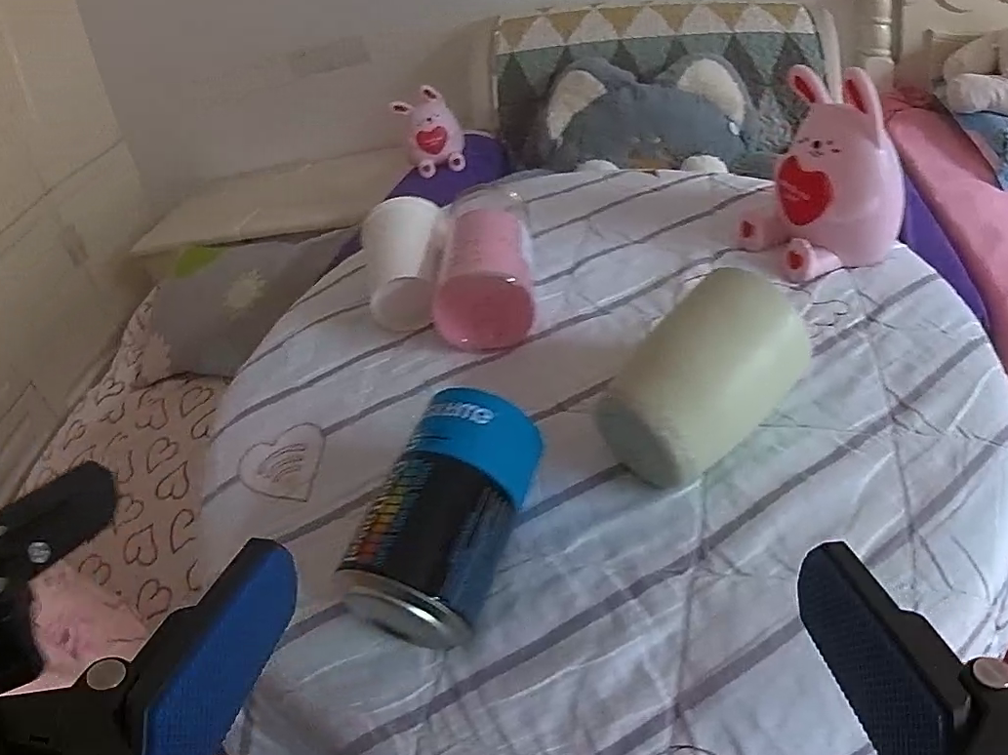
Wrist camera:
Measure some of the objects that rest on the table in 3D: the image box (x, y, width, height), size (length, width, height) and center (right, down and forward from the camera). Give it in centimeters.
1. black and blue can: [336, 387, 207, 262], [11.0, 5.1, 5.9], [-2.2, 6.8, 26.4] cm
2. white cup: [595, 267, 217, 222], [10.4, 5.9, 7.1], [10.1, 0.7, 28.6] cm

